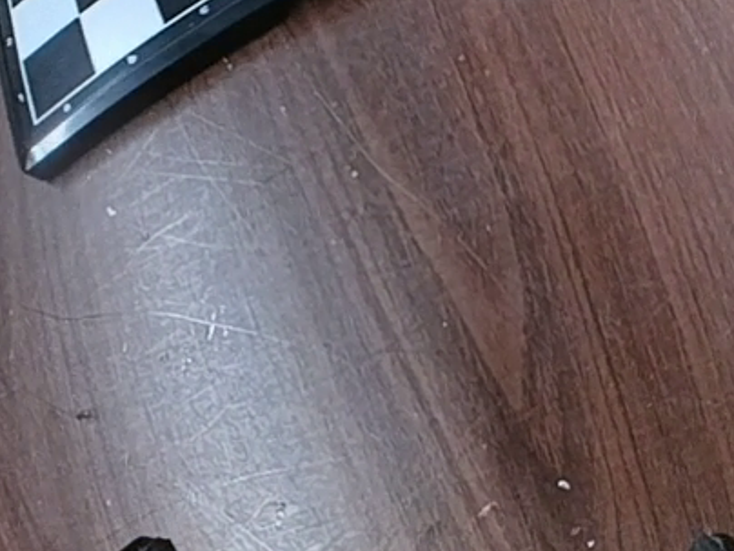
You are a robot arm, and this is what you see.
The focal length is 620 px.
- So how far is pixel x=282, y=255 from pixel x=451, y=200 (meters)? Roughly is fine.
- Roughly 0.06 m in a straight line.
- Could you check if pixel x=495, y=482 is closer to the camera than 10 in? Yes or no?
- Yes
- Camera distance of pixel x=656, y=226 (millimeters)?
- 175 mm from the camera.
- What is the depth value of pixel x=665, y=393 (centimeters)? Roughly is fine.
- 17 cm.
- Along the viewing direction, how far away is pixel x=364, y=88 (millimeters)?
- Roughly 200 mm from the viewpoint.
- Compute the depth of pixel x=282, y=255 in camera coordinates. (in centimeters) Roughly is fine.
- It's 20 cm away.
